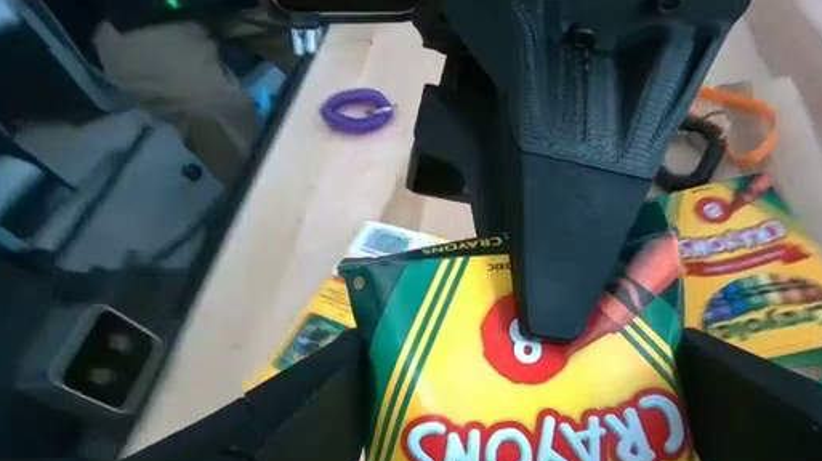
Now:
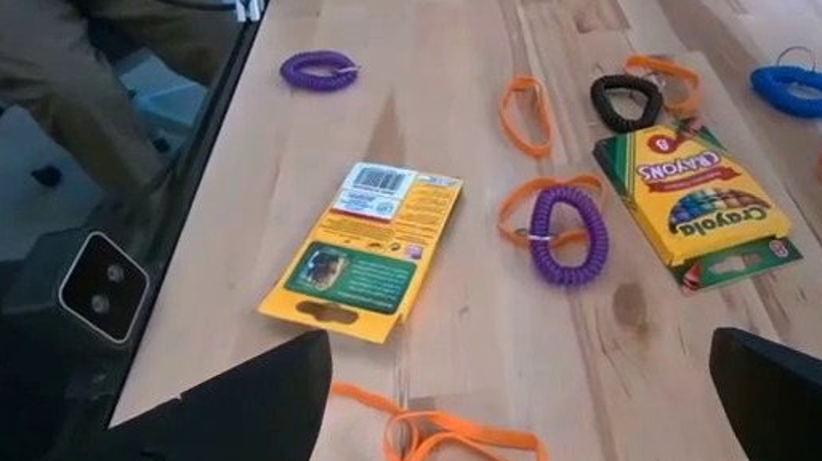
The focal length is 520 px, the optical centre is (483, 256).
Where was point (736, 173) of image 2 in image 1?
[805, 254]
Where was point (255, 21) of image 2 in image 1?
[311, 53]
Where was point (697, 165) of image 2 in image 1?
[754, 241]
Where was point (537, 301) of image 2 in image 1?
hidden
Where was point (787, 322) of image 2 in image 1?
out of view
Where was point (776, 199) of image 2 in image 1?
out of view
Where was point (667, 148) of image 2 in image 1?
[718, 215]
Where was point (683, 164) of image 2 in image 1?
[735, 238]
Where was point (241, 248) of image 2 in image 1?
[250, 310]
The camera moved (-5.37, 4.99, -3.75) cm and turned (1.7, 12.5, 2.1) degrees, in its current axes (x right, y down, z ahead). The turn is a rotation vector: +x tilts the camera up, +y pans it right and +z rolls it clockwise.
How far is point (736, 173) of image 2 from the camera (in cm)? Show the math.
Match in image 1: (805, 254)
Lens distortion: small
Without the rotation = (805, 254) rotated by (-1.7, -12.5, -2.1) degrees = (665, 260)
Shift in y = 260 - 173 = 87 px
Pixels from centre = 260 - 256 = 4 px
Depth = (focal length * move down - pixels from centre * move ahead) / shift = (520 * 4.99 - 4 * (-3.75)) / 87 = (2594.8 - (-15)) / 87 = 2609.8 / 87 = 30.0 cm
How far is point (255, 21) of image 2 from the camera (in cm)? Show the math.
Match in image 1: (311, 53)
Lens distortion: small
Without the rotation = (311, 53) rotated by (-1.7, -12.5, -2.1) degrees = (168, 59)
Shift in x = 168 - 255 = -87 px
Pixels from centre = 168 - 483 = -315 px
Depth = (focal length * move right - pixels from centre * move ahead) / shift = (520 * (-5.37) - (-315) * (-3.75)) / (-87) = (-2792.4 - 1181.25) / (-87) = -3973.65 / (-87) = 45.7 cm
